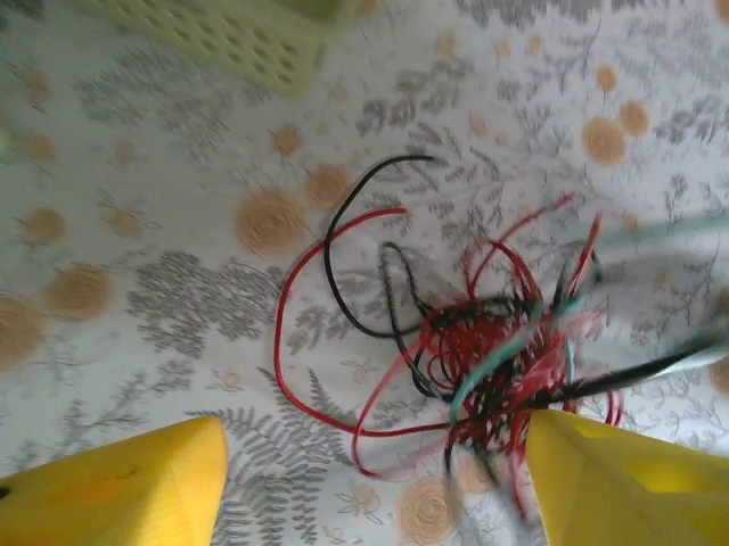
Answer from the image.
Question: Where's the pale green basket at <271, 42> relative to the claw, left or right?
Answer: From what I can see, left.

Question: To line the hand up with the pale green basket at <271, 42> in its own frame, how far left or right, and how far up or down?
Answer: It's 5.1 cm to the left and 8.0 cm up in the gripper's frame.

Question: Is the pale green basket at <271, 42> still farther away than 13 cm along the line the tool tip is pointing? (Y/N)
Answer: Y

